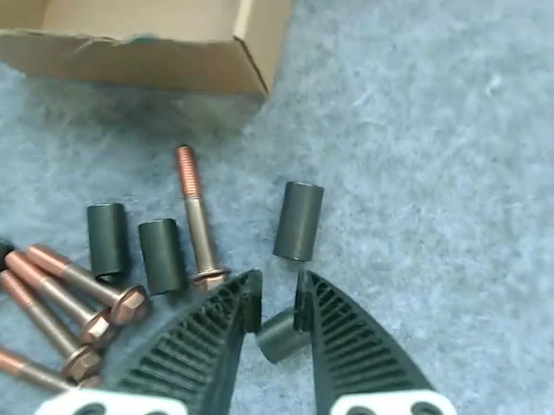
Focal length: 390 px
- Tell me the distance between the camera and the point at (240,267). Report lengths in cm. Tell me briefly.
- Depth: 18.7 centimeters.
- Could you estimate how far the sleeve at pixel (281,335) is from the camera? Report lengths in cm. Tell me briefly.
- 16.3 centimeters, roughly.
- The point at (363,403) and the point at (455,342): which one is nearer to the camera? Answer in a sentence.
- The point at (363,403) is closest.
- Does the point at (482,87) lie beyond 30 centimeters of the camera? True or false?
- false
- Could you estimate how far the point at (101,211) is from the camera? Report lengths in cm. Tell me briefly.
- 18.8 centimeters.
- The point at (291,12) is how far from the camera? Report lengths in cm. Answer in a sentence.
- It's about 20.1 centimeters away.
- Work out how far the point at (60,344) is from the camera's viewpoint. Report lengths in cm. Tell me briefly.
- Somewhere near 18.7 centimeters.
